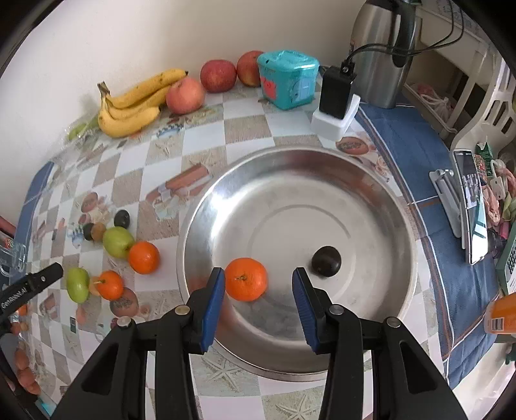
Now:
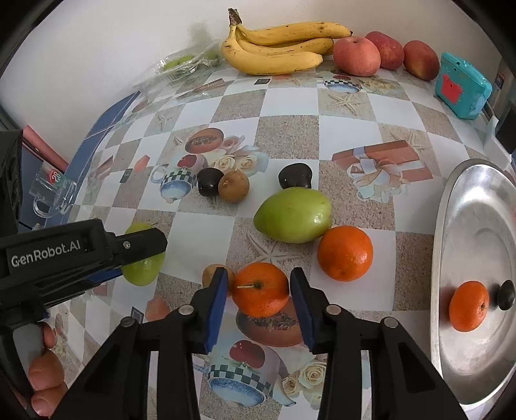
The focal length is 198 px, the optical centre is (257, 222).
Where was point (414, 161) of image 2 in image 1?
[203, 177]
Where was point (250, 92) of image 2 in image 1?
[112, 157]
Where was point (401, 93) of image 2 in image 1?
[217, 115]
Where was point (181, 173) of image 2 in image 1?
[79, 228]
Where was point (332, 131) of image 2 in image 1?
[149, 177]
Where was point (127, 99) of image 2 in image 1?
[47, 167]
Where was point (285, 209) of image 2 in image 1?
[108, 240]
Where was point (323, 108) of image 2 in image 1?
[148, 159]
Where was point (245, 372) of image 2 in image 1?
hidden
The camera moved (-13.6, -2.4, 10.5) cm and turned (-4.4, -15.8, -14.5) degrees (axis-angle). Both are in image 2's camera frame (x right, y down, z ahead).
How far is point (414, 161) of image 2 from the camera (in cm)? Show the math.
In image 1: (203, 177)
Lens distortion: too large to triangulate
Depth by eye ≈ 14.0 cm
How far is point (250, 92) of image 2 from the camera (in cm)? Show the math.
In image 1: (112, 157)
Lens distortion: too large to triangulate
Depth by eye ≈ 23.1 cm
